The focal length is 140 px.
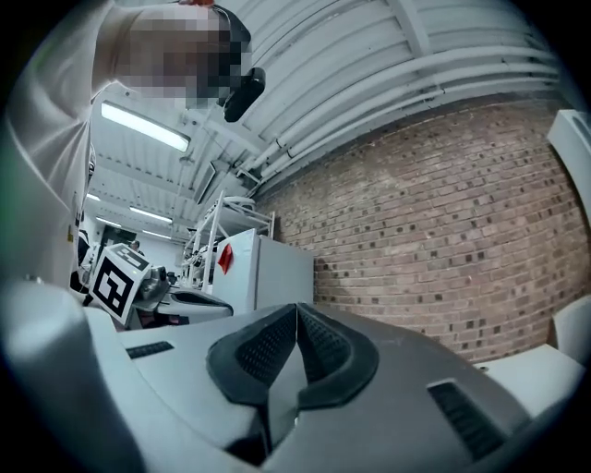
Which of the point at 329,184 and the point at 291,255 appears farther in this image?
the point at 329,184

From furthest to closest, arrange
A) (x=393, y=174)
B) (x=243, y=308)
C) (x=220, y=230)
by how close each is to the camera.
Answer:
1. (x=220, y=230)
2. (x=393, y=174)
3. (x=243, y=308)

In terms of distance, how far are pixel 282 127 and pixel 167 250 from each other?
5.570 meters

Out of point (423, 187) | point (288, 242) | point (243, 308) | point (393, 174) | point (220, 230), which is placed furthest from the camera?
point (288, 242)

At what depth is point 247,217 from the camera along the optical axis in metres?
1.306

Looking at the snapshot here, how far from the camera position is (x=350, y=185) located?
103.8cm

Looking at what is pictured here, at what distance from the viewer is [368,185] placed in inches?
36.65

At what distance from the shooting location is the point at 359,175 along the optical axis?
3.278 feet

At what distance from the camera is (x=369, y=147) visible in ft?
3.219

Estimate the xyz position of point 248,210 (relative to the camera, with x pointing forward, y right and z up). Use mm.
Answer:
(1302, -471, 252)

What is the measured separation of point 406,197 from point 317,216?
27.56 inches

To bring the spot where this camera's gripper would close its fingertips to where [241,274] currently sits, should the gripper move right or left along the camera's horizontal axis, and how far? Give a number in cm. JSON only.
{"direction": "left", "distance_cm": 26.2}

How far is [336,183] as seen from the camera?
1.136 metres

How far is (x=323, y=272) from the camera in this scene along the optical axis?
1.025 meters

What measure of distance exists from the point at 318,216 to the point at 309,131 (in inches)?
33.75

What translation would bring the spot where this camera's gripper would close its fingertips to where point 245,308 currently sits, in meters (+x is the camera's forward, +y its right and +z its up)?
(0.447, -0.223, -0.265)

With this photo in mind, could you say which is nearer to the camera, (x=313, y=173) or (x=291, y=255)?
(x=291, y=255)

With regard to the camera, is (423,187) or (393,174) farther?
(393,174)

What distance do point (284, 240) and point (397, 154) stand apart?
123.2 centimetres

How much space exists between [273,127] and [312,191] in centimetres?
90.4

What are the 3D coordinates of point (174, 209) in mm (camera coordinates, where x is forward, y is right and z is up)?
(2882, -3190, 694)

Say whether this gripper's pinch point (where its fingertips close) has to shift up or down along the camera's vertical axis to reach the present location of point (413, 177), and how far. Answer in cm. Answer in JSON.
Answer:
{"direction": "up", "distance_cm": 43.5}

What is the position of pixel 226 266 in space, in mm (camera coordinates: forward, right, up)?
(740, -405, -175)

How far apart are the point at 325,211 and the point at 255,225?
778 mm

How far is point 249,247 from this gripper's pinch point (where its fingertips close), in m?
0.584

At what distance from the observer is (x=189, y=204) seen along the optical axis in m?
2.770

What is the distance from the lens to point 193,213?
3180 mm
